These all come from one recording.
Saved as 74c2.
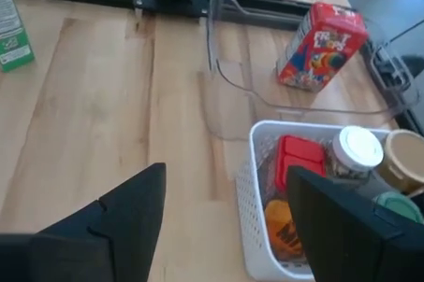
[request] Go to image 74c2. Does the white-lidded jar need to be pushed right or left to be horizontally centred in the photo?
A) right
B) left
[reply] B
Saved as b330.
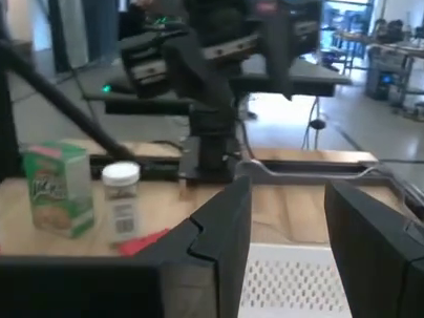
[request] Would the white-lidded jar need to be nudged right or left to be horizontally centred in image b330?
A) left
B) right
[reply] B
